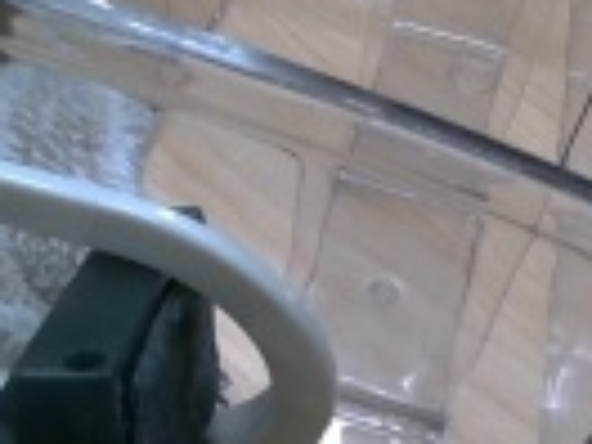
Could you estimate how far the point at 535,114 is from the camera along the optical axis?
1.038 feet

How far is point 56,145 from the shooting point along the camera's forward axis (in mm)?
86

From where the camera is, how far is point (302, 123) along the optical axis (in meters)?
0.076

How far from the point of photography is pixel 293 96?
7.4 cm

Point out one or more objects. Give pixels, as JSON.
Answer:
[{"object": "end wall", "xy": [401, 109]}]

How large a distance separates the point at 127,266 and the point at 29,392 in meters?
0.018

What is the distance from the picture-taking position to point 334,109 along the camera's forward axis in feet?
0.244

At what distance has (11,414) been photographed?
7.2 centimetres

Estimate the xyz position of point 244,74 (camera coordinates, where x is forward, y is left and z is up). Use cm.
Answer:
(7.4, 0.4, 1.1)

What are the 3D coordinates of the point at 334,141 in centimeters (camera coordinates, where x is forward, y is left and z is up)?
(7.7, -0.3, 0.6)

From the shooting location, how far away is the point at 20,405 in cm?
7.2

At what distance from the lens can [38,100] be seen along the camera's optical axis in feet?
0.277
